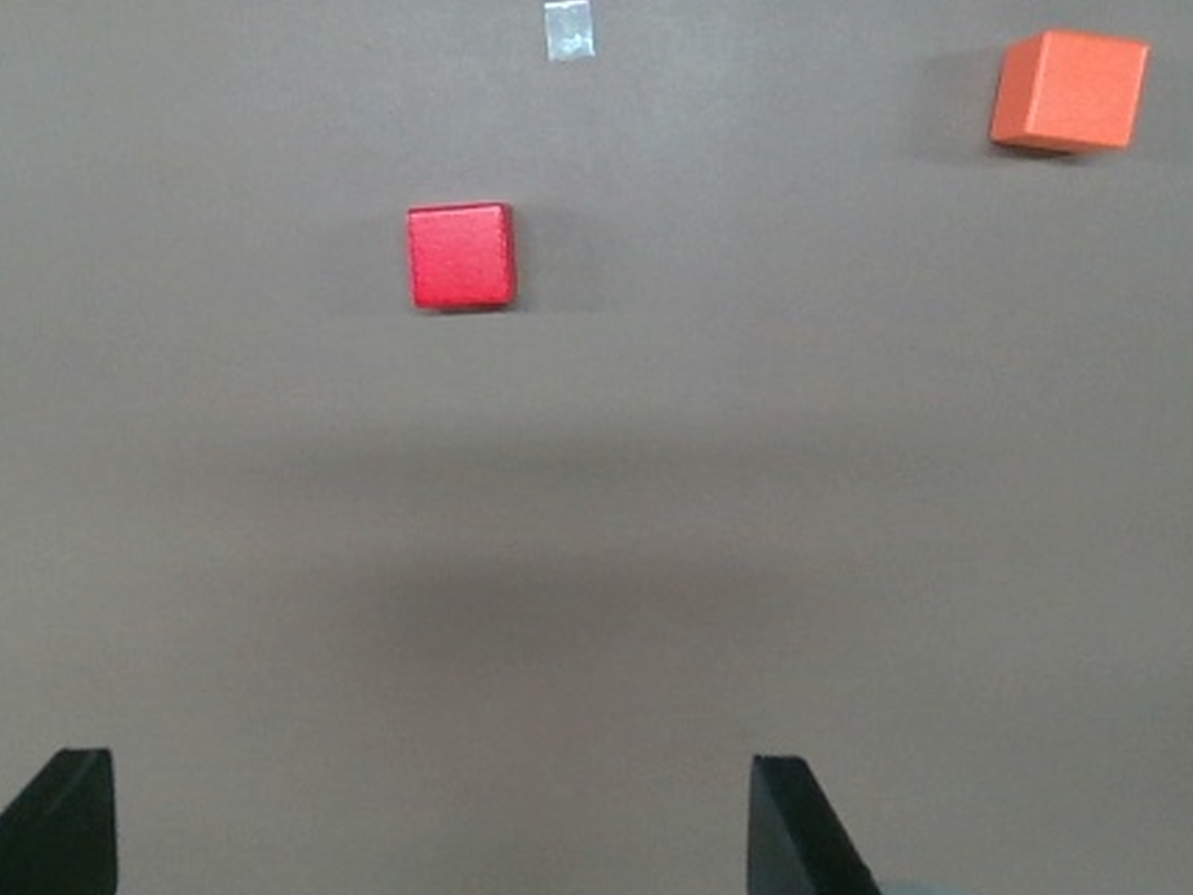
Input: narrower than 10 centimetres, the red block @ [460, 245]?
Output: yes
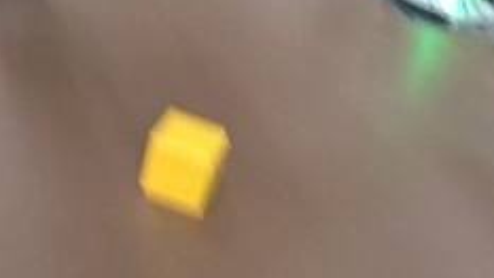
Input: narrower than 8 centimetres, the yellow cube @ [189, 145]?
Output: yes
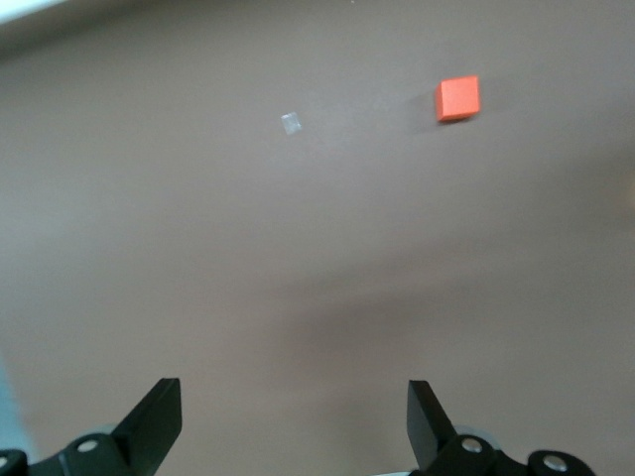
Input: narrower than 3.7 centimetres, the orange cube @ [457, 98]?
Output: no
